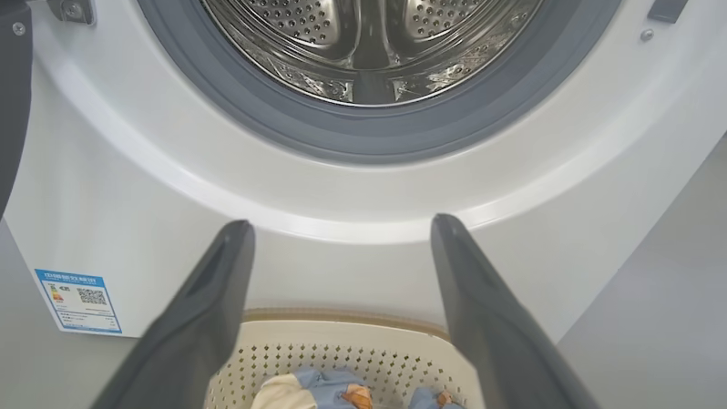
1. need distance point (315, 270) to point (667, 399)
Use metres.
roughly 0.485 metres
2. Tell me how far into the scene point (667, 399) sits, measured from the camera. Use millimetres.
roughly 590 millimetres
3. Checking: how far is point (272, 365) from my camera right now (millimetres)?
roughly 472 millimetres
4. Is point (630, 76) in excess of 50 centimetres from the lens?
no
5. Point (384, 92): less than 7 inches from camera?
no
